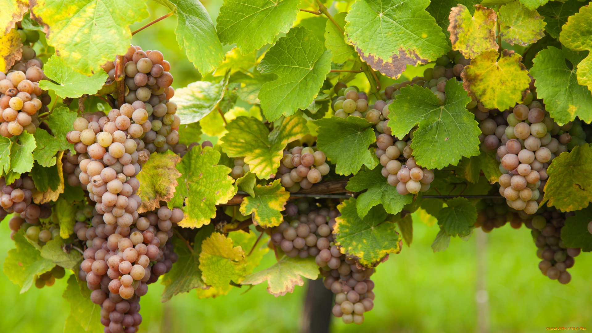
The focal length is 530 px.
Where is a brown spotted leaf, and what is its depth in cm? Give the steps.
Location: (157, 180)
Edges: (142, 212), (169, 151)
Apparent size = √((169 − 142)² + (212 − 151)²) = 67 px
True size ≈ 6.5 cm
Depth = focal length × true size ÷ apparent size = 530 × 6.5 ÷ 67 = 51.4 cm
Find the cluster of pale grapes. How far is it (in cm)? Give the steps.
Location: (326, 257)
Edges: (288, 204), (366, 311)
Apparent size = √((366 − 288)² + (311 − 204)²) = 132 px
True size ≈ 14.3 cm
Depth = focal length × true size ÷ apparent size = 530 × 14.3 ÷ 132 = 57.4 cm
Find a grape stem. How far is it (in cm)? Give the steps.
Location: (151, 23)
Edges: (131, 34), (172, 12)
Apparent size = √((172 − 131)² + (34 − 12)²) = 47 px
True size ≈ 4.4 cm
Depth = focal length × true size ÷ apparent size = 530 × 4.4 ÷ 47 = 49.6 cm
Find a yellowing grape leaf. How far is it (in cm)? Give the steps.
Location: (201, 187)
Edges: (192, 227), (209, 147)
Apparent size = √((209 − 192)² + (227 − 147)²) = 82 px
True size ≈ 8.4 cm
Depth = focal length × true size ÷ apparent size = 530 × 8.4 ÷ 82 = 54.3 cm
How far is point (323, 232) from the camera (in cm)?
56.3
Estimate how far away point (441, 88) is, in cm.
50.5
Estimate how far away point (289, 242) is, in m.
0.572
